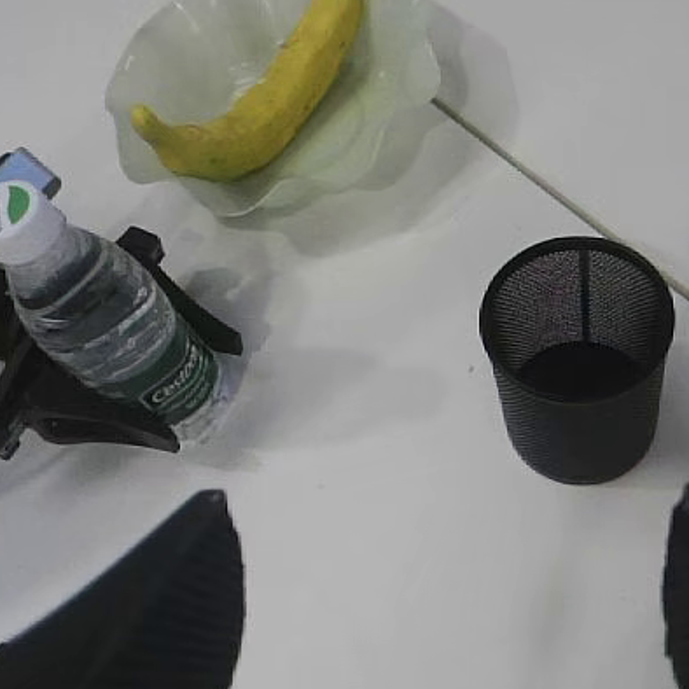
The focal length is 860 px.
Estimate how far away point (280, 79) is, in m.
0.57
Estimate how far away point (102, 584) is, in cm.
9.1
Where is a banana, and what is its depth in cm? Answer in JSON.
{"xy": [219, 149], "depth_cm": 53.8}
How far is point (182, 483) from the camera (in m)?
0.47
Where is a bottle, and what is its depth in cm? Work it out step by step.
Position in the image: (88, 301)
Edges: (58, 361), (136, 260)
Size in the image = √((136 - 58)² + (361 - 260)²) = 128 px
True size ≈ 5.9 cm
Depth = focal length × true size / size in the image = 860 × 5.9 / 128 = 39.6 cm
